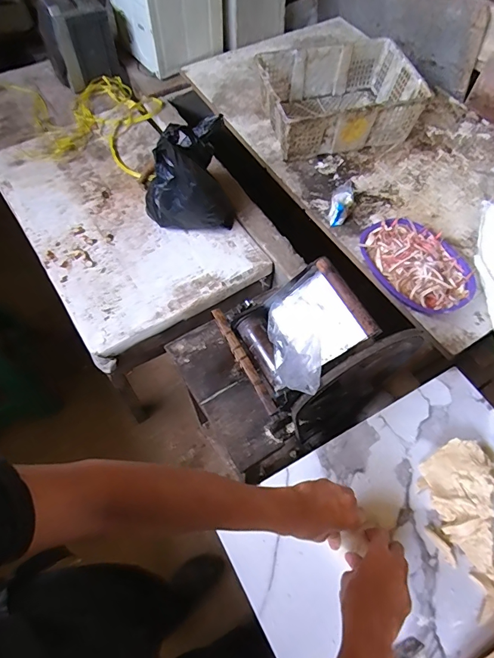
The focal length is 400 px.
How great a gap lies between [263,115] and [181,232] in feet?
1.956

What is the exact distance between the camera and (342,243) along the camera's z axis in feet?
3.824

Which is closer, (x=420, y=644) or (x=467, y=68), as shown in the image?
(x=420, y=644)

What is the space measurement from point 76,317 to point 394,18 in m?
1.639

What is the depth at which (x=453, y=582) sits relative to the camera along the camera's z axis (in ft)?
1.836

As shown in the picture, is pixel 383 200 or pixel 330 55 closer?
pixel 383 200

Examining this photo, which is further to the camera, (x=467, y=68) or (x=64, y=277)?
(x=467, y=68)

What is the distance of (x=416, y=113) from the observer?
1.273 m

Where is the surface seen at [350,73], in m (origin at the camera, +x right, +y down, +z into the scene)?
(0.369, -0.912, 1.438)

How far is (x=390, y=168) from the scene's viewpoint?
1.303m

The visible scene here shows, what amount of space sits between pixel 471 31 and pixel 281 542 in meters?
1.643

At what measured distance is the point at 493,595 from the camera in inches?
21.54

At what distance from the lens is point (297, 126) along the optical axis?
47.23 inches

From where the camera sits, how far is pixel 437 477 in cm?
61.8

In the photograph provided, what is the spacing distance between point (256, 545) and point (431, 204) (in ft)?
3.584

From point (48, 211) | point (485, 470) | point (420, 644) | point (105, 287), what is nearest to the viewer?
point (420, 644)

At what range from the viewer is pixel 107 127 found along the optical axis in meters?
1.496

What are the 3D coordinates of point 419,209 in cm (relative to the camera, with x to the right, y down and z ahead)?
(51.8, -35.9, 120.9)

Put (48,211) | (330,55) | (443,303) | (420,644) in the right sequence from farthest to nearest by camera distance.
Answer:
1. (330,55)
2. (48,211)
3. (443,303)
4. (420,644)

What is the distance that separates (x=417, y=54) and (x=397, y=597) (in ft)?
6.045

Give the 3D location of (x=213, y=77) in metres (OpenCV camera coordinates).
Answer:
(-0.127, -0.968, 1.549)

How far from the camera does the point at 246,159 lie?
5.582 ft

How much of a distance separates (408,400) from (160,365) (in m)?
1.102
